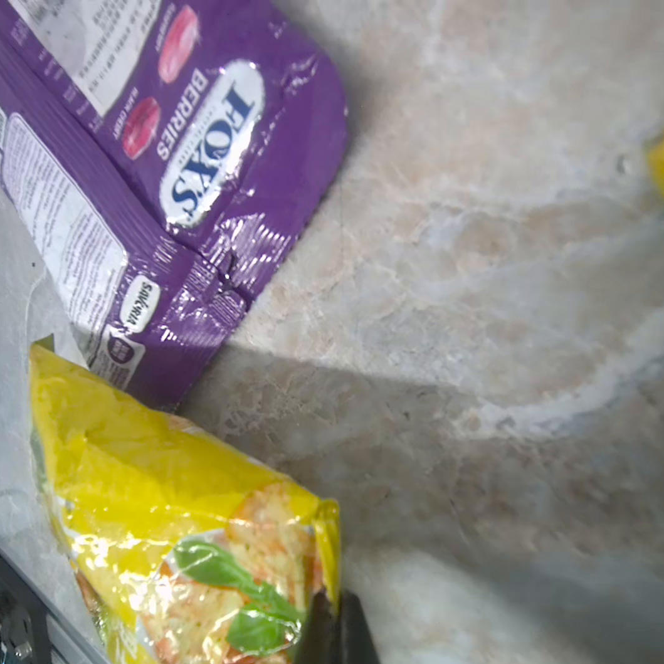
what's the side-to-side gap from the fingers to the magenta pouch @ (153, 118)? left by 5 centimetres
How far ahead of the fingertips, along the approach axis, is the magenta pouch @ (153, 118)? about 7 centimetres
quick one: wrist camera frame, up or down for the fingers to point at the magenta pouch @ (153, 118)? up
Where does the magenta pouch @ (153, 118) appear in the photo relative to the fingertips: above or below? above
